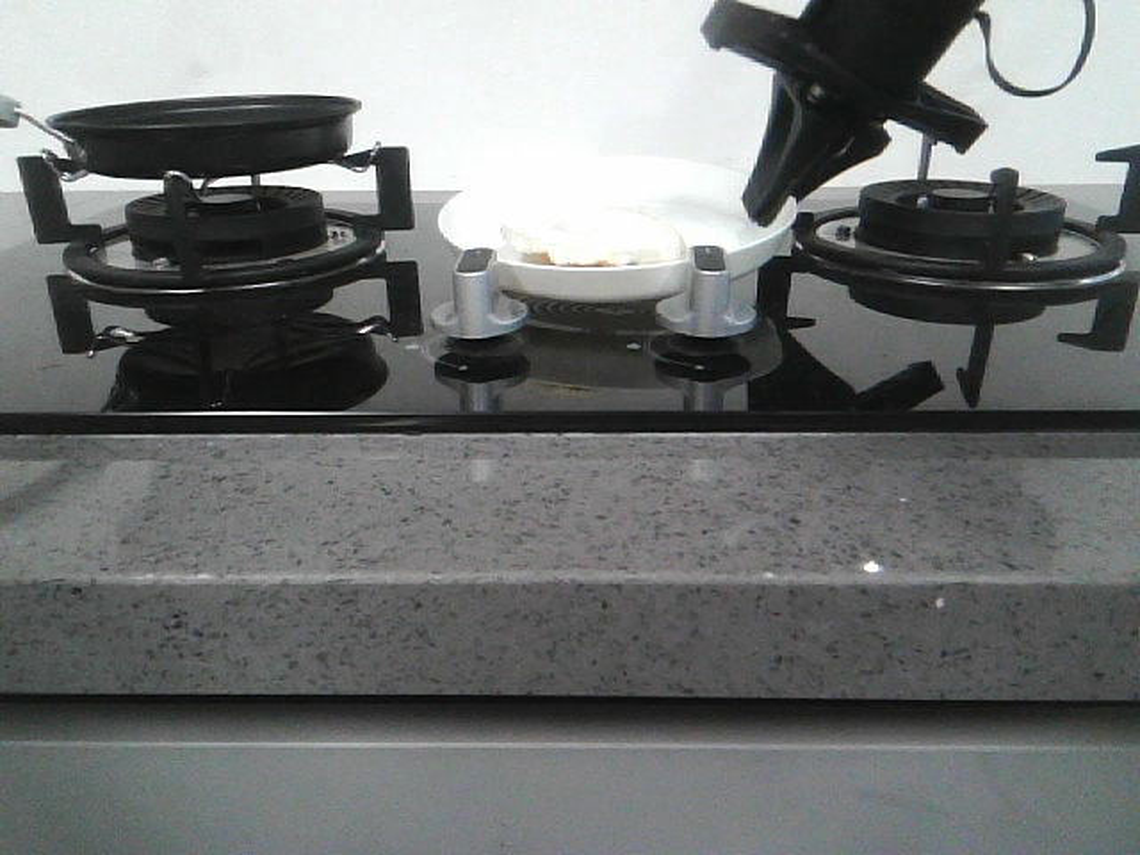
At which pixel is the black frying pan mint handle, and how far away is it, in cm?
(186, 136), 42.9 cm
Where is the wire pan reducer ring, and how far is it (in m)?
(355, 164), 0.789 m
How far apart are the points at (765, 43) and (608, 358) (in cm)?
16.1
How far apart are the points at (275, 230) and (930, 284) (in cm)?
35.5
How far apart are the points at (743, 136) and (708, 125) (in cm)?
3.3
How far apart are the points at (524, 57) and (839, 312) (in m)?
0.37
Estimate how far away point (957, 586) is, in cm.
23.2
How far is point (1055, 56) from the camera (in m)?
0.74
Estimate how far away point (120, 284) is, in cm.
45.4
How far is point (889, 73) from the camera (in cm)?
40.5
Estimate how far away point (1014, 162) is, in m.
0.77
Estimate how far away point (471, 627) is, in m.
0.24
